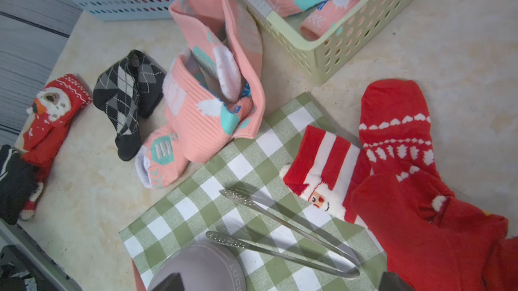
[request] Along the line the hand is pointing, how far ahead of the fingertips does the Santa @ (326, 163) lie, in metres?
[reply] about 0.136 m
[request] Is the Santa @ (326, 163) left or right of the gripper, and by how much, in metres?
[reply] 0.046 m right
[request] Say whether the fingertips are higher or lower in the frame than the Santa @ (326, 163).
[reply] lower
